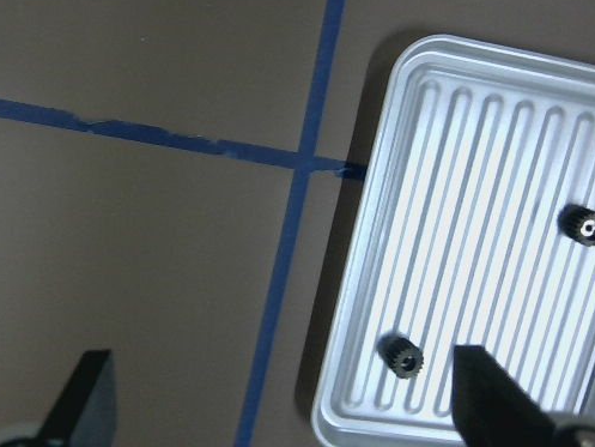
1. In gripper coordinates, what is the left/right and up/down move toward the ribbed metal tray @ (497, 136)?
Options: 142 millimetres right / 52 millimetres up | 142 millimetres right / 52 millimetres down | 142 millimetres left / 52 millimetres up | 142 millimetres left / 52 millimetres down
142 millimetres right / 52 millimetres up
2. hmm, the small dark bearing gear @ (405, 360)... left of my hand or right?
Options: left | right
right
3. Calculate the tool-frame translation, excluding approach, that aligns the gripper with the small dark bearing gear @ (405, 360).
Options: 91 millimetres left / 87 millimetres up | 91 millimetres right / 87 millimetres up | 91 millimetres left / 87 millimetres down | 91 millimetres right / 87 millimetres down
91 millimetres right / 87 millimetres down
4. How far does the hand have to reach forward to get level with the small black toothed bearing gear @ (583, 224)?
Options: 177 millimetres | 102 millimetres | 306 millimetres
177 millimetres
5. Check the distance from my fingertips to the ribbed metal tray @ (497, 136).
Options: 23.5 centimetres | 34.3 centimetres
23.5 centimetres
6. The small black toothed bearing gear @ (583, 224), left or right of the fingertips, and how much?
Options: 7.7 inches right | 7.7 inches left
7.7 inches right
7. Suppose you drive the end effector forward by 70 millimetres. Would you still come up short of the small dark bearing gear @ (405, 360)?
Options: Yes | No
Yes
